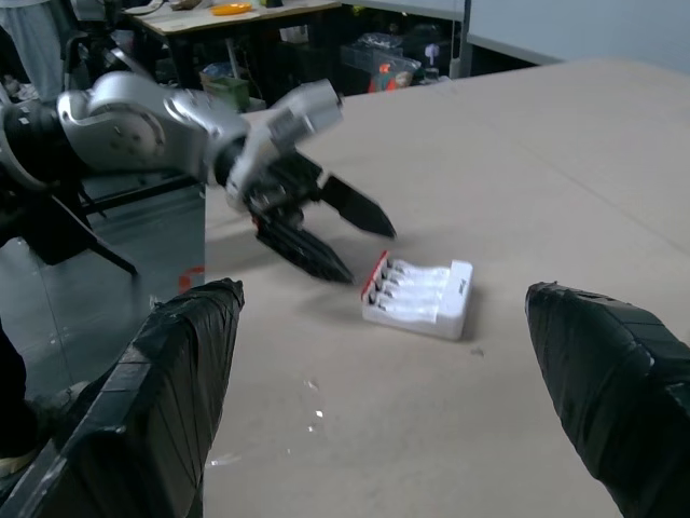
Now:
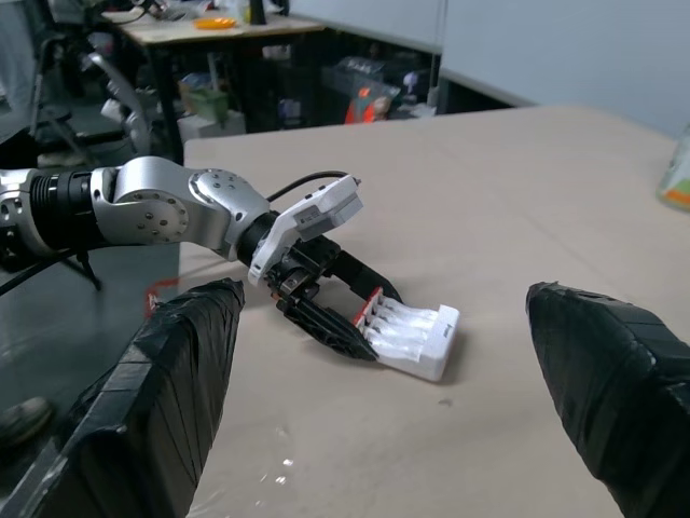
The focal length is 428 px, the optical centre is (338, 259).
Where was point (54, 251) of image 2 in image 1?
moved
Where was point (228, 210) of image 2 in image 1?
moved
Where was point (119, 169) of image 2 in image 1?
moved
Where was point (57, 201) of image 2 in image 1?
moved
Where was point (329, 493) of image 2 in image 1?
[358, 441]
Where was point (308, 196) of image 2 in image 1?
moved
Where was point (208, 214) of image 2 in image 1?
moved
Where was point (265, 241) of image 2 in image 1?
moved
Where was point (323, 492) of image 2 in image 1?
[353, 440]
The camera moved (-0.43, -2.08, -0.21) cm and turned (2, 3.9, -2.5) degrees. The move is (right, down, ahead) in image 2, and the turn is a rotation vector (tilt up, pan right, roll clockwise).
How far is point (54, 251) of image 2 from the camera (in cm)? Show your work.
In image 1: it moved, so can't triangulate
Depth ≈ 30.9 cm
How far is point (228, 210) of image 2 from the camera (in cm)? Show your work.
In image 1: it moved, so can't triangulate
Depth ≈ 32.1 cm
